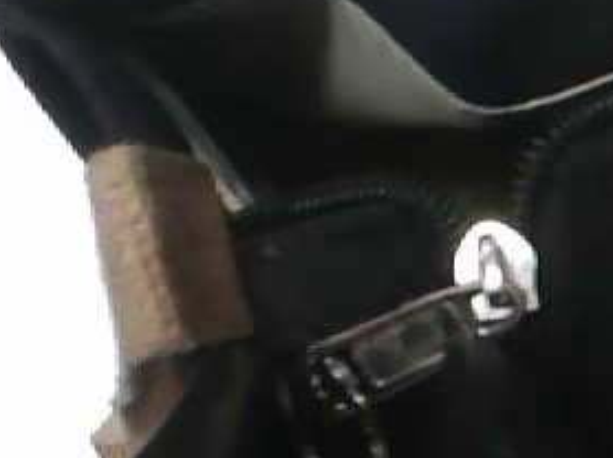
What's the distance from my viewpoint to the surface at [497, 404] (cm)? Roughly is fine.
Approximately 10 cm

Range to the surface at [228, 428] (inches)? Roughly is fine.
Approximately 4 in

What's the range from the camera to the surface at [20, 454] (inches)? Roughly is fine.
Approximately 13 in

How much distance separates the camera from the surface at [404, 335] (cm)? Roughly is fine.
Approximately 11 cm

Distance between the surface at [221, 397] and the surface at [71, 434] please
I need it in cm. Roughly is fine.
Approximately 25 cm

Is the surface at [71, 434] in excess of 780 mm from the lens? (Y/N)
N

